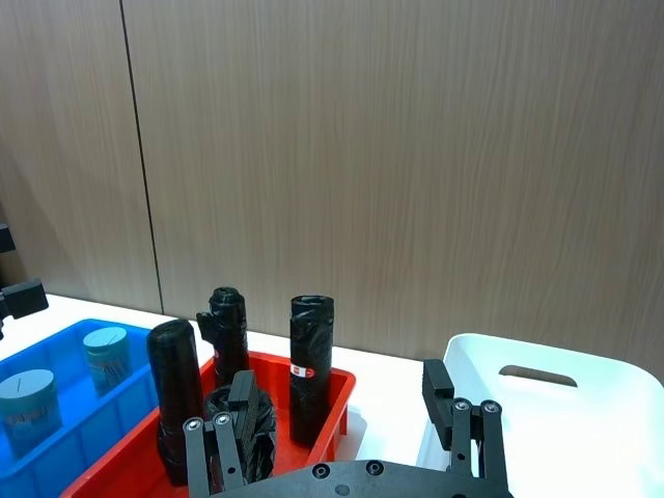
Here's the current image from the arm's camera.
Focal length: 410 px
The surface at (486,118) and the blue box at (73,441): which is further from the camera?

the surface at (486,118)

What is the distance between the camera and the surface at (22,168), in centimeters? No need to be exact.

73 cm

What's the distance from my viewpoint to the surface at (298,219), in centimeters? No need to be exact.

61 cm

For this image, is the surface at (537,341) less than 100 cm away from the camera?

yep

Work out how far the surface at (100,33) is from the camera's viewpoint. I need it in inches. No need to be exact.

24 in

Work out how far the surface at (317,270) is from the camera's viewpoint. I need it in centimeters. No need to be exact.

63 cm

